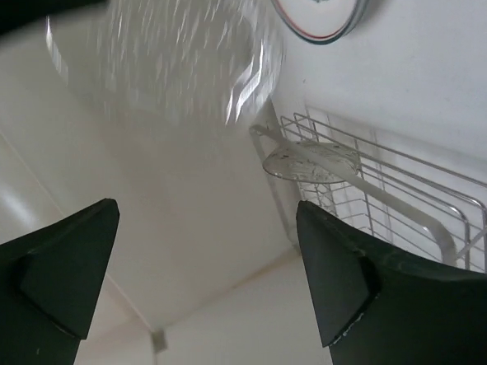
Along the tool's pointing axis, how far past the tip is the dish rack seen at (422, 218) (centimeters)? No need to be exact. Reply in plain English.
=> The gripper's remaining advance to be level with the dish rack seen at (422, 218) is 6 cm.
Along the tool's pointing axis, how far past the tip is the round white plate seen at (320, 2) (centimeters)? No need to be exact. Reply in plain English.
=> The gripper's remaining advance to be level with the round white plate seen at (320, 2) is 33 cm.
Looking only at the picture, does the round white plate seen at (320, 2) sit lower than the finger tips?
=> No.
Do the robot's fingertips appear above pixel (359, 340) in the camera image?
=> Yes.
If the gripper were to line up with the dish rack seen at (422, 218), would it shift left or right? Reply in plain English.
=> With respect to the fingers, the dish rack seen at (422, 218) is located on the right.
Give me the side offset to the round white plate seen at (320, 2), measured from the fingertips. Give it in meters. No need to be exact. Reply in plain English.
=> The left-right offset of the round white plate seen at (320, 2) with respect to the end effector is 0.13 m to the right.
